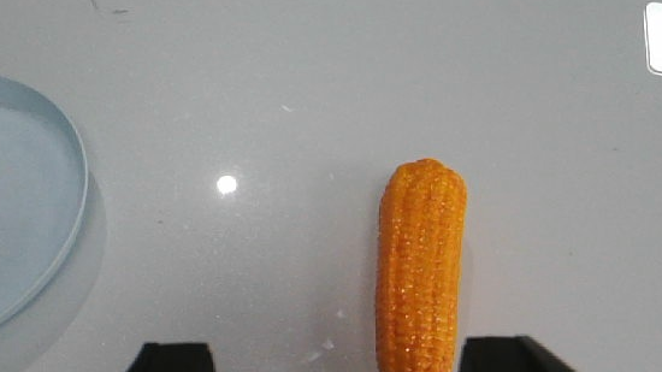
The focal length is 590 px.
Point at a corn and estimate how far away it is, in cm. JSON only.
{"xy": [421, 287], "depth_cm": 28.8}
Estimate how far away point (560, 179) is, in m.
0.365
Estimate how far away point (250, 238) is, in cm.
34.3
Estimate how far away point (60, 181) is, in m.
0.358
